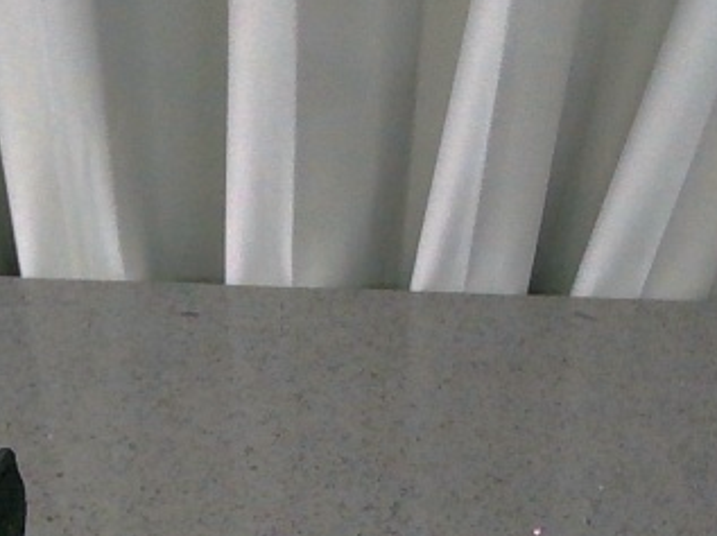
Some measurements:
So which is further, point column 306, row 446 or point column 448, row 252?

Point column 448, row 252.

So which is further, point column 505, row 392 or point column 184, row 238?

Point column 184, row 238.

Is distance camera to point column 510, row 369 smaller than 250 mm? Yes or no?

No.

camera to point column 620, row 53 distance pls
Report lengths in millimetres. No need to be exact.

602 mm.

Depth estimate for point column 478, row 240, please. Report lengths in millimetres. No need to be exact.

650 mm.

